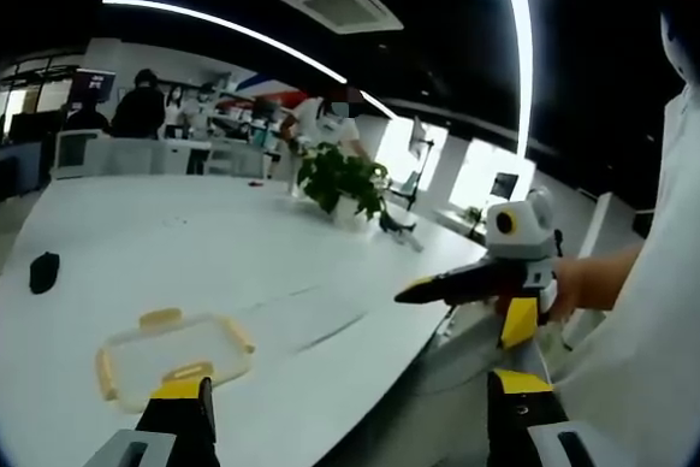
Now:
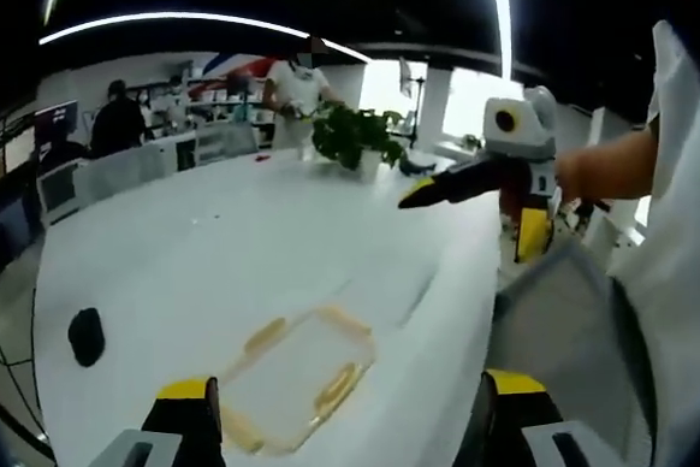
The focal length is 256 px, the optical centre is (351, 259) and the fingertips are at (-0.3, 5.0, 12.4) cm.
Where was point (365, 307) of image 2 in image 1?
[264, 329]
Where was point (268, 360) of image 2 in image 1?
[157, 341]
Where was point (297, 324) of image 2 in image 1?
[195, 322]
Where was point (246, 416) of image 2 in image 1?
[116, 371]
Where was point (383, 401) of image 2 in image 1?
[231, 408]
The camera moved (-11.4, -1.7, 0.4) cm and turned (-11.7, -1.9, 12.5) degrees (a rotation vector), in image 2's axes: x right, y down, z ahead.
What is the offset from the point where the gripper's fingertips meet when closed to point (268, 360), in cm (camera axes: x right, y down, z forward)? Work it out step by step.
Same point in image 1: (157, 341)
Lens distortion: too large to triangulate
Estimated depth ≈ 26.1 cm
Right of the camera ≈ -9.3 cm
Down from the camera ≈ 11.3 cm
Offset = (right, down, depth) - fingertips = (-9.3, 11.3, 26.1) - (-0.3, 5.0, 12.4) = (-9.0, 6.3, 13.7) cm
Between the fingers? no
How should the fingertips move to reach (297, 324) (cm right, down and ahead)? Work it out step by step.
Same point in image 1: (195, 322)
Lens distortion: too large to triangulate
Estimated depth ≈ 31.3 cm
Right of the camera ≈ -6.9 cm
Down from the camera ≈ 8.2 cm
Offset = (right, down, depth) - fingertips = (-6.9, 8.2, 31.3) - (-0.3, 5.0, 12.4) = (-6.6, 3.2, 18.9) cm
Between the fingers? no
